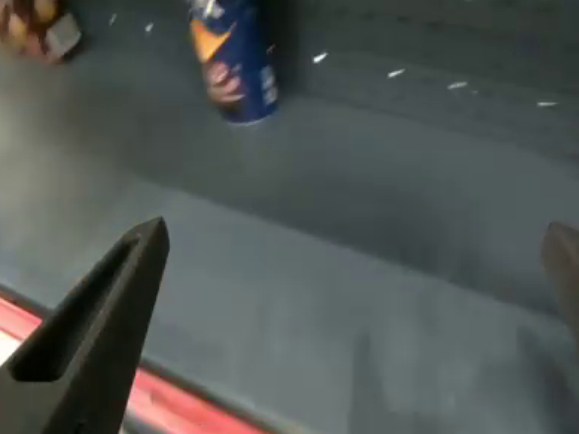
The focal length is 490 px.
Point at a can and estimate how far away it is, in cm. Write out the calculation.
Position in the image: (225, 23)
Edge pixels: (199, 58), (262, 40)
Size in pixels = sqrt((262 - 199)^2 + (58 - 40)^2) = 66 px
Actual size: about 5.5 cm
Depth = focal length * actual size / size in pixels = 490 * 5.5 / 66 = 40.8 cm
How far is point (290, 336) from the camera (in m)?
0.345
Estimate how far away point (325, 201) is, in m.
0.408
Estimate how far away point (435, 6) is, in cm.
36.4
